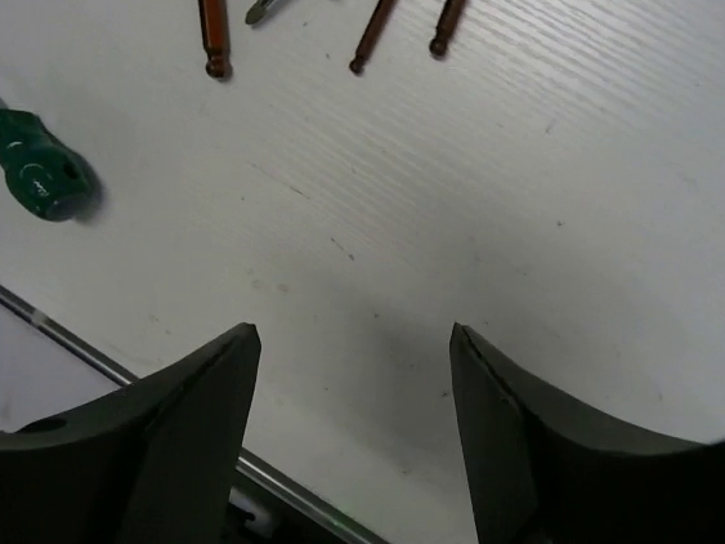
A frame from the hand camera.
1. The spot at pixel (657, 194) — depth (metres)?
Roughly 0.206 metres.
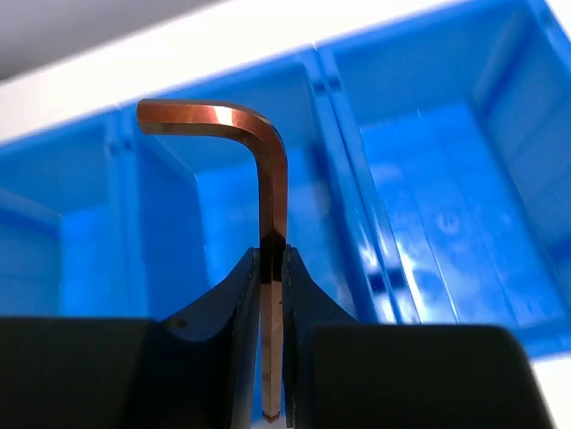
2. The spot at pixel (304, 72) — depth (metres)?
Roughly 0.261 metres.
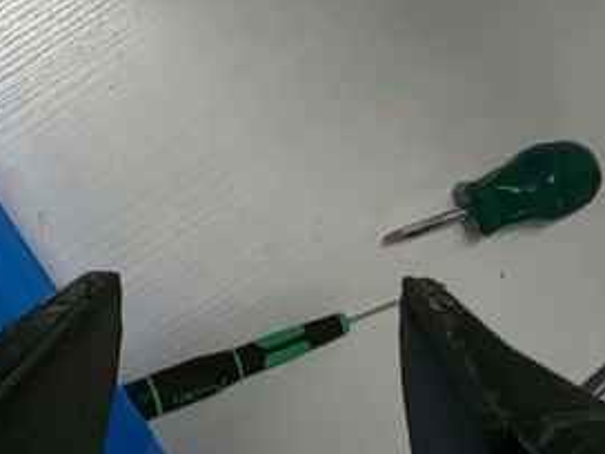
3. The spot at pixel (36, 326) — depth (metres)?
Roughly 0.117 metres.
